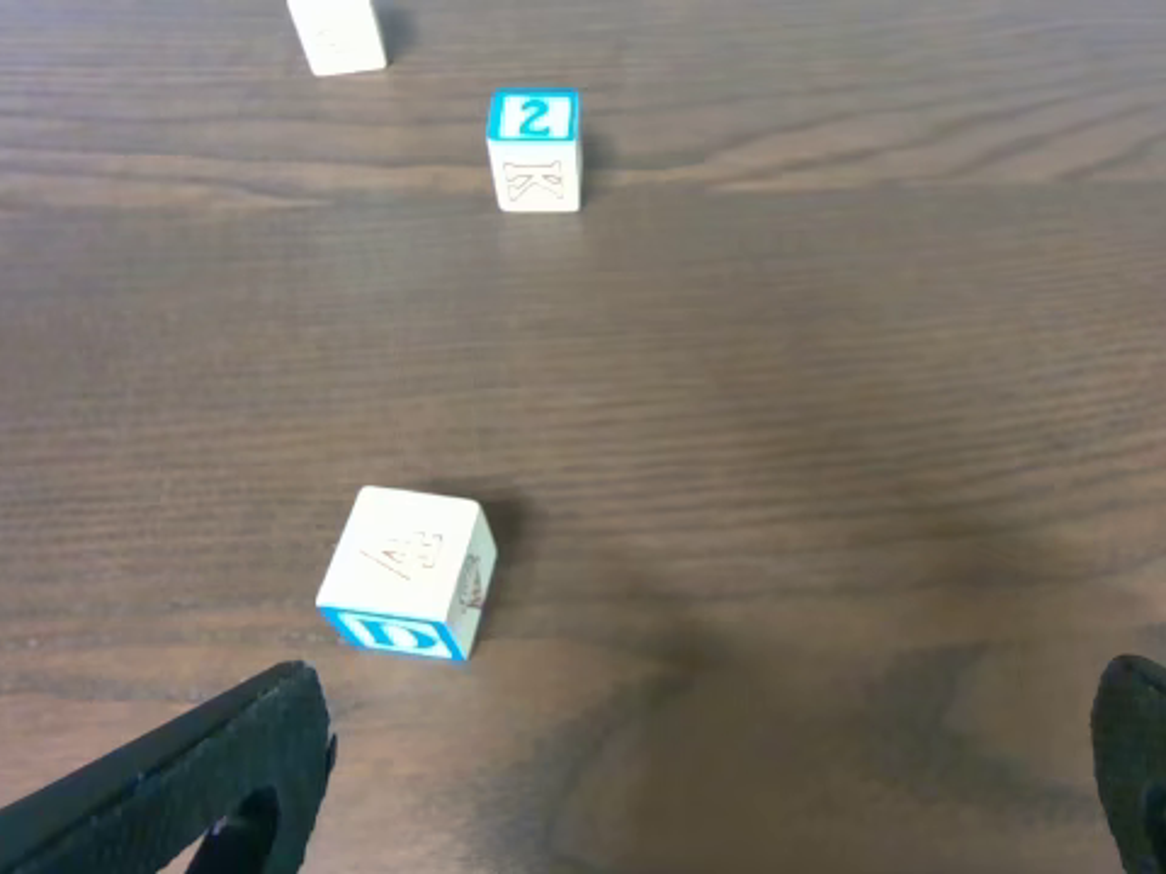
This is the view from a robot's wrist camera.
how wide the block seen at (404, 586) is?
3.5 cm

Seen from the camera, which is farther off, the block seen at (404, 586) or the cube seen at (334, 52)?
the cube

